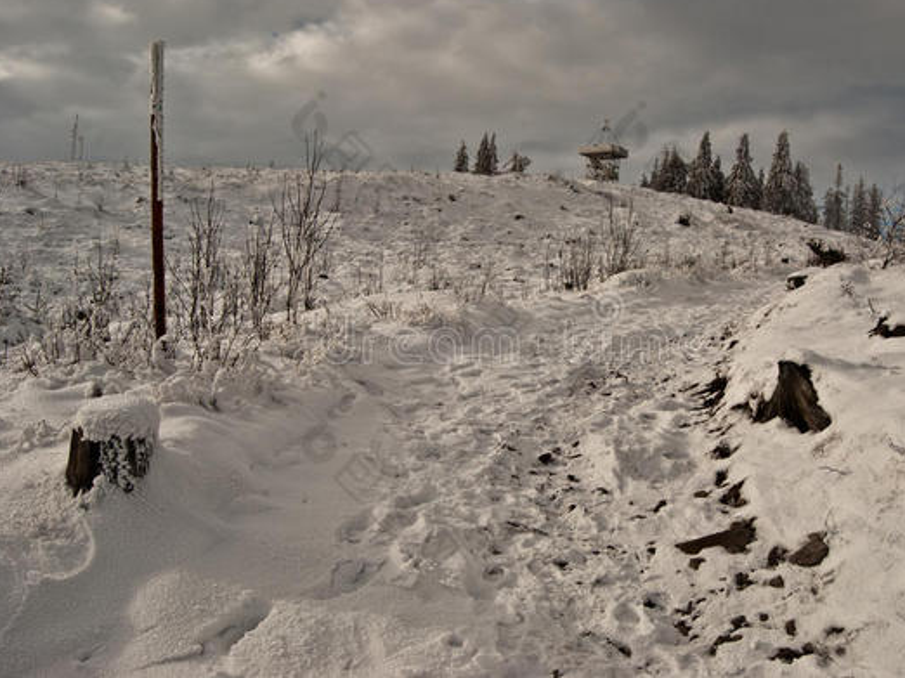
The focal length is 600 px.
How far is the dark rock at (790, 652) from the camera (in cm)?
245.7
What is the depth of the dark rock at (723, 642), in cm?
264.1
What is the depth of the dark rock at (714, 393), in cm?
541.4
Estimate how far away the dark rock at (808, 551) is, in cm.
293.4
